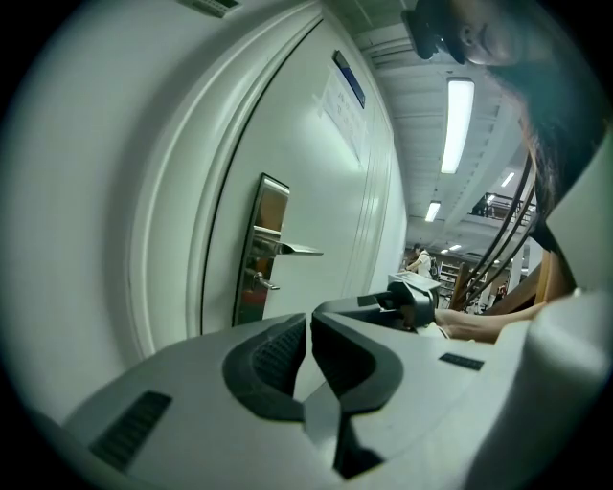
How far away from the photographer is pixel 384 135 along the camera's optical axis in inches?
30.71

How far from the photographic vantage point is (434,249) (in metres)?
3.628

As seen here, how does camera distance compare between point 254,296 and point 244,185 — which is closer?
point 244,185

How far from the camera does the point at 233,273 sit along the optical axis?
23.8cm

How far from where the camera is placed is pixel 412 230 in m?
3.511

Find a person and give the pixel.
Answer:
(419,261)

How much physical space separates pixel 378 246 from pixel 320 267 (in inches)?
25.54

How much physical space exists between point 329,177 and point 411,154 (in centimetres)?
206.8

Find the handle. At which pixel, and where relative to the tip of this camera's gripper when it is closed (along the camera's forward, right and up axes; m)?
(298,251), offset (0.145, -0.024, 0.041)

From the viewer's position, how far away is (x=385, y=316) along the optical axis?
143 millimetres

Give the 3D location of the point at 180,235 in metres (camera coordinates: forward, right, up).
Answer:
(0.158, -0.170, 0.011)

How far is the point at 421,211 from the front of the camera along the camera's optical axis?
3.107 m

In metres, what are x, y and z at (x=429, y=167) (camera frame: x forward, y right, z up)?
(1.635, 1.828, 1.147)

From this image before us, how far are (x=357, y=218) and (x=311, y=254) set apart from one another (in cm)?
40.2

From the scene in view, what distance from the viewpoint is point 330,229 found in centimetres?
45.9

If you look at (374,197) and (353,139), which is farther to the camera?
(374,197)

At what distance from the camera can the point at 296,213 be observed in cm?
33.1

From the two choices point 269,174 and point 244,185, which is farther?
point 269,174

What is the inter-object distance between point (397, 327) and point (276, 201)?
28.0 centimetres
